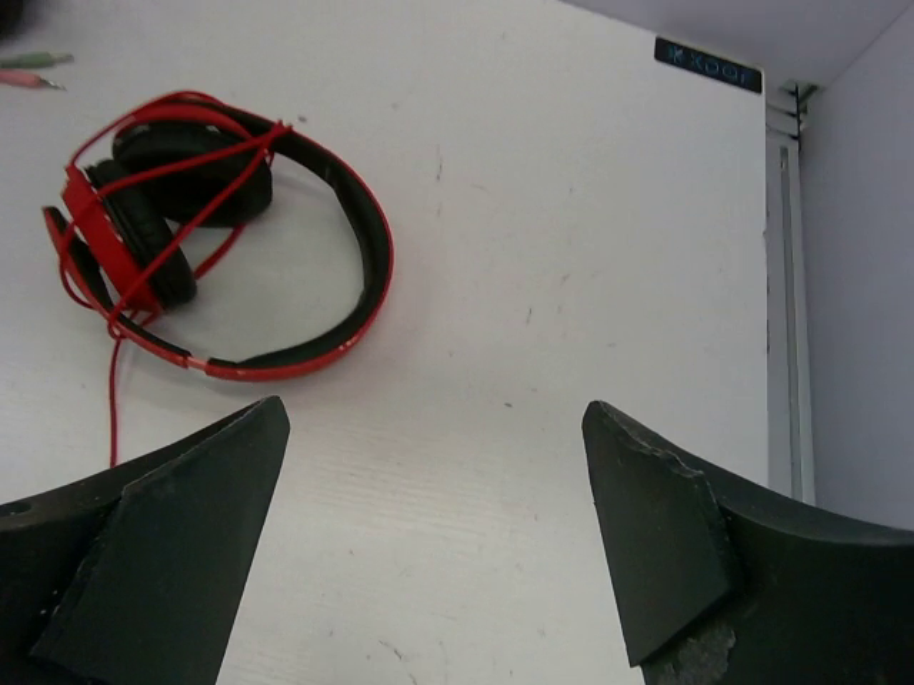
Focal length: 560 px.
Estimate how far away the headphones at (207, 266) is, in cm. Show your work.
Actual span ≈ 15.6 cm
Opposite edges: (167, 359), (271, 121)
Span in the image = √((271 − 167)² + (359 − 121)²) = 260 px
Depth = focal length × actual span ÷ span in the image = 560 × 15.6 ÷ 260 = 33.6 cm
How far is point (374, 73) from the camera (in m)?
0.45
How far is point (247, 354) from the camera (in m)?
0.36
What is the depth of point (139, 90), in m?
0.41
